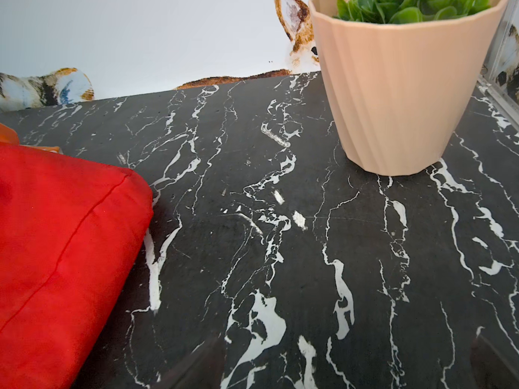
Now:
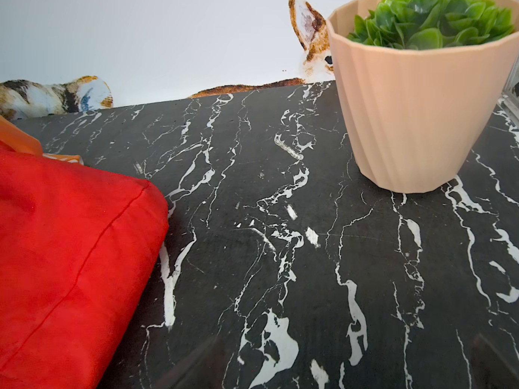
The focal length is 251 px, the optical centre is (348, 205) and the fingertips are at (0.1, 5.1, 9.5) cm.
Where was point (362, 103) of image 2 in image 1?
[345, 83]
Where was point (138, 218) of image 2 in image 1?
[120, 204]
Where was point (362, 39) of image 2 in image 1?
[344, 20]
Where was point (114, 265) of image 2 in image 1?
[96, 251]
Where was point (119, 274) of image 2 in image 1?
[102, 259]
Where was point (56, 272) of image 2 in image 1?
[35, 258]
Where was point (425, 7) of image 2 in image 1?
out of view
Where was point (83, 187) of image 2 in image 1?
[63, 175]
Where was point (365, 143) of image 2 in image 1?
[350, 125]
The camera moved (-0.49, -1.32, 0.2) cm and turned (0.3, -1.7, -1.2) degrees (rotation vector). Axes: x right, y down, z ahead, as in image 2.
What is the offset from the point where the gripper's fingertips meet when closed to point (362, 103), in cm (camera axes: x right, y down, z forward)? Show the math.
In image 1: (345, 83)
Lens distortion: small
Without the rotation = (345, 83) rotated by (-0.3, 1.7, 1.2) degrees = (355, 85)
Shift in y = 85 - 103 = -18 px
Pixels from centre = 85 - 205 = -120 px
Depth = (focal length * move down - pixels from centre * move ahead) / shift = (251 * (-1.32) - (-120) * 0.2) / (-18) = (-331.32 - (-24)) / (-18) = -307.32 / (-18) = 17.1 cm
Right of the camera ~ 0.9 cm
Down from the camera ~ -6.5 cm
From the fingertips = (right, down, depth) - fingertips = (0.9, -6.5, 17.1) - (0.1, 5.1, 9.5) = (0.8, -11.6, 7.6) cm
Between the fingers? no
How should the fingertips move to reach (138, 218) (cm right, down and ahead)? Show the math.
In image 1: (120, 204)
Lens distortion: small
Without the rotation = (120, 204) rotated by (-0.3, 1.7, 1.2) degrees = (133, 201)
Shift in y = 201 - 218 = -17 px
Pixels from centre = 201 - 205 = -4 px
Depth = (focal length * move down - pixels from centre * move ahead) / shift = (251 * (-1.32) - (-4) * 0.2) / (-17) = (-331.32 - (-0.8)) / (-17) = -330.52 / (-17) = 19.4 cm
Right of the camera = (x - centre x) * depth / focal length = (138 - 348) * 19.4 / 251 = -16.2 cm
Down from the camera = (y - centre y) * depth / focal length = (218 - 205) * 19.4 / 251 = 1.0 cm
From the fingertips = (right, down, depth) - fingertips = (-16.2, 1.0, 19.4) - (0.1, 5.1, 9.5) = (-16.3, -4.1, 9.9) cm
Between the fingers? no
